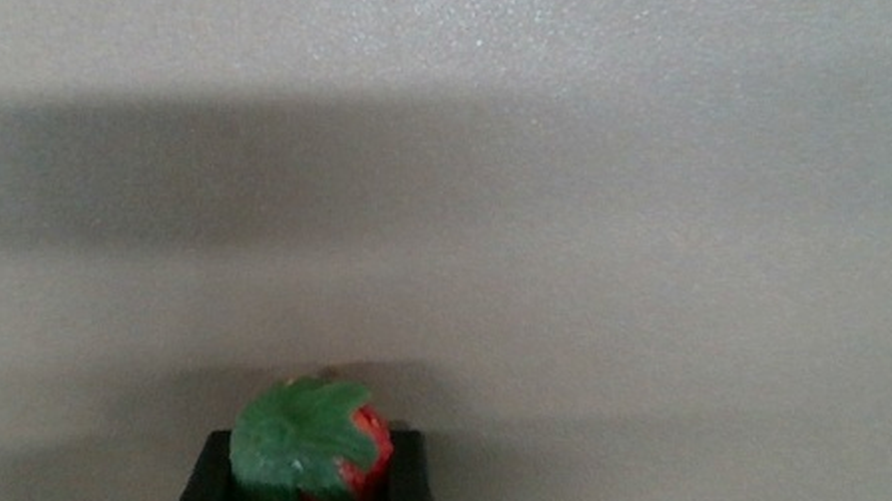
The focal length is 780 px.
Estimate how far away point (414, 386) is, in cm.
15.1
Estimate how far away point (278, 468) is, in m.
0.134
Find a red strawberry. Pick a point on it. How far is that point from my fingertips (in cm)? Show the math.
Where the fingertips would meet: pixel (317, 479), depth ≈ 16.4 cm
Red strawberry: pixel (312, 450), depth ≈ 13.5 cm
Forward = object depth - fingertip depth = 13.5 - 16.4 = -2.9 cm
Right of the fingertips ≈ 0.1 cm
Down from the fingertips ≈ -1.6 cm
Total distance = √(forward² + right² + down²) = √((-2.9)² + 0.1² + (-1.6)²) = 3.3 cm
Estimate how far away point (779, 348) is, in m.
0.149
